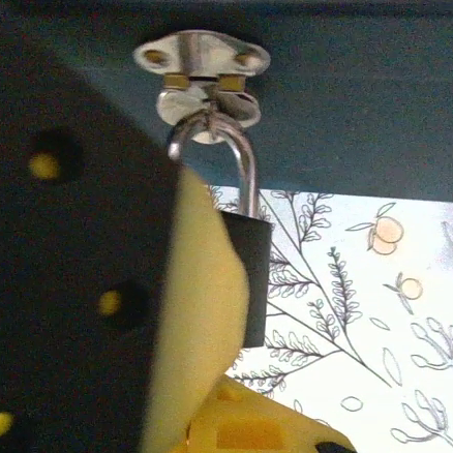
Question: In normalised coordinates running from -1 at the right edge to +1 at the left edge, is the blue tin at pixel (365, 112)'s horizontal coordinate negative or positive? Return JSON.
Answer: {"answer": "negative"}

Question: If this photo were flipped upside down, would the metal hasp at pixel (203, 62) appear below the padlock at pixel (253, 275)? Return JSON.
Answer: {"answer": "yes"}

Question: Turning the camera which way, right or left, would fail to move the leaf-printed table cloth at pixel (427, 339) toward the centre of the frame? Return JSON.
Answer: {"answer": "left"}

